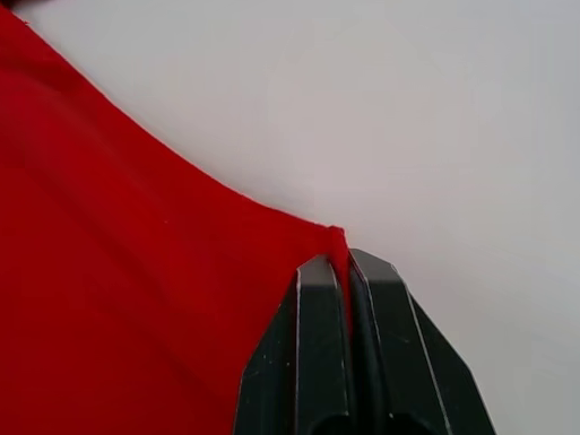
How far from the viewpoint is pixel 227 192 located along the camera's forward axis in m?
0.138

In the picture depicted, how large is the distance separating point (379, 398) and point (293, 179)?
0.311 feet

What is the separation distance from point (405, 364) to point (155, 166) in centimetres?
11.9

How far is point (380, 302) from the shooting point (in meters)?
0.069

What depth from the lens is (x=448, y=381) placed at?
0.059 metres

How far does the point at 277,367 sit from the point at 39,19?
283 mm

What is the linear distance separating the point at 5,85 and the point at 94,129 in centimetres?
6.1

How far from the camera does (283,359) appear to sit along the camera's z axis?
64mm

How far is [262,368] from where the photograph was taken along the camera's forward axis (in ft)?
0.208

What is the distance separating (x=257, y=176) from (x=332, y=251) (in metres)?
0.052

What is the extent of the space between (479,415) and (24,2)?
0.316 meters

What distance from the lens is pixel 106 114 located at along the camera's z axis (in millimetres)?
181

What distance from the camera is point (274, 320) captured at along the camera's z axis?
0.234 ft

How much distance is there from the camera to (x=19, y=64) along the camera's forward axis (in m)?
0.208

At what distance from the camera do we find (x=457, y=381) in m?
0.059

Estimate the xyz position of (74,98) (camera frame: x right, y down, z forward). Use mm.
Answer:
(-91, -50, 192)

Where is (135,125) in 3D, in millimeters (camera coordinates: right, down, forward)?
(-59, -35, 172)

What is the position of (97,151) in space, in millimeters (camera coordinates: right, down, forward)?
(-70, -24, 165)
